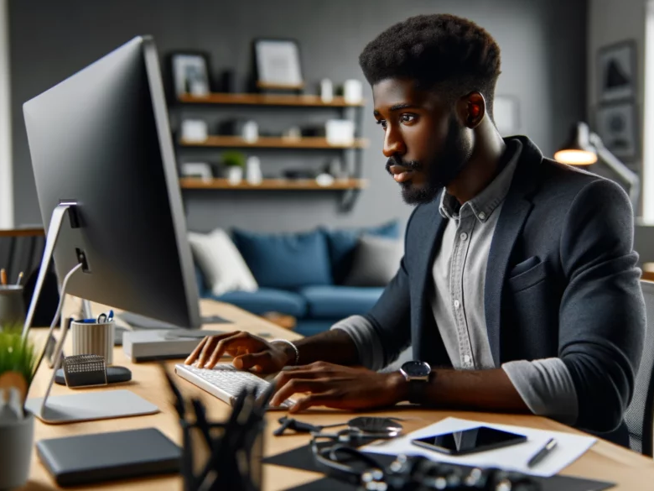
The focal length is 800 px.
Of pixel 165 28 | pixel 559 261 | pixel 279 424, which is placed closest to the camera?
pixel 279 424

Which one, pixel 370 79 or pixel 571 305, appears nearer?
pixel 571 305

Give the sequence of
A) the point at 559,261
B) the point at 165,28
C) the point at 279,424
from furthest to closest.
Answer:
the point at 165,28 → the point at 559,261 → the point at 279,424

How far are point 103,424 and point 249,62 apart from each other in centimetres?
450

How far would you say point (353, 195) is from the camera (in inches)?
221

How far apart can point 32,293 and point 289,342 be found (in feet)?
2.85

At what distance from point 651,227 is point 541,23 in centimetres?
184

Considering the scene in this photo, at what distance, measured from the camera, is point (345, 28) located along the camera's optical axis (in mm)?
5532

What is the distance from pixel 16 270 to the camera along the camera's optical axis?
2.11 meters

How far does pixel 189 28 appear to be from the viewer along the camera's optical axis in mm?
5279

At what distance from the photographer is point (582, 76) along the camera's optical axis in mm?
5923

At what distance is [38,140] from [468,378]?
30.8 inches

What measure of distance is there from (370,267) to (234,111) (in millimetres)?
1409

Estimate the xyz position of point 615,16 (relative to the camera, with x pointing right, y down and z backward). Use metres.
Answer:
(2.04, -1.62, -5.56)

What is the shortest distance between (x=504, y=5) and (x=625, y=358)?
5048 millimetres

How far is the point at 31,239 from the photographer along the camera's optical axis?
211 centimetres

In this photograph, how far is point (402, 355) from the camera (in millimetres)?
1845

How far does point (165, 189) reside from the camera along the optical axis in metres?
0.90

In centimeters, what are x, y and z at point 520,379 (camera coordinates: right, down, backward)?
(29, 20, -117)

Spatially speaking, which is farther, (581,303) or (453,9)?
(453,9)

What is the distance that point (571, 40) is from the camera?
5900 mm

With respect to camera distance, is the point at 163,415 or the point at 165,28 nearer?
the point at 163,415

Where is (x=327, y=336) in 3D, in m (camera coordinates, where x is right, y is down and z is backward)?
(0.00, 0.19, -1.62)
